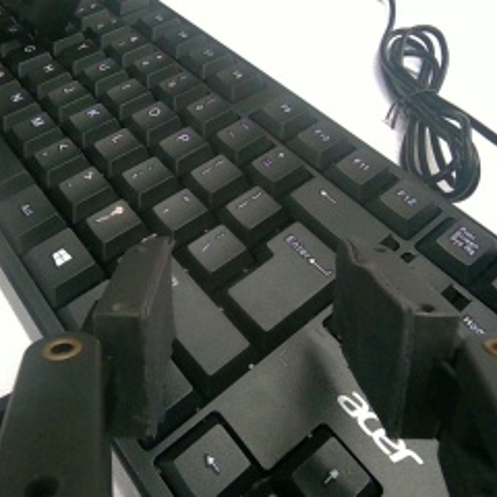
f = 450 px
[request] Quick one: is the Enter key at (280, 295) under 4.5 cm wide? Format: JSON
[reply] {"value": true}
